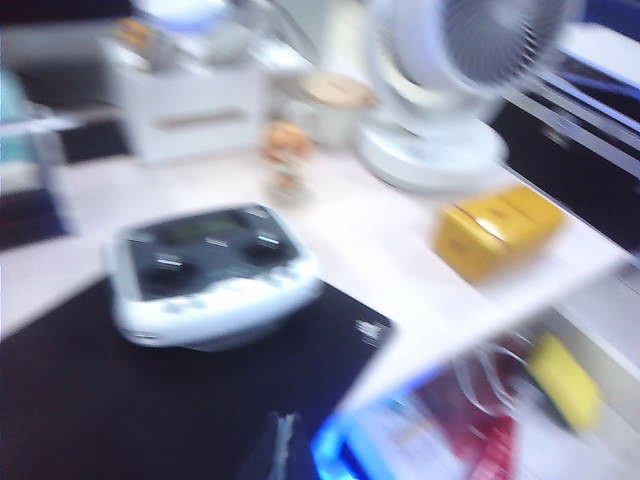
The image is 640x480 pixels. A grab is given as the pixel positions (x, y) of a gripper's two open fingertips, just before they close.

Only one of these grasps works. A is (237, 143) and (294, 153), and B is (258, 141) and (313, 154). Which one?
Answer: B

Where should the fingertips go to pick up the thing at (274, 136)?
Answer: [[252, 154], [321, 147]]

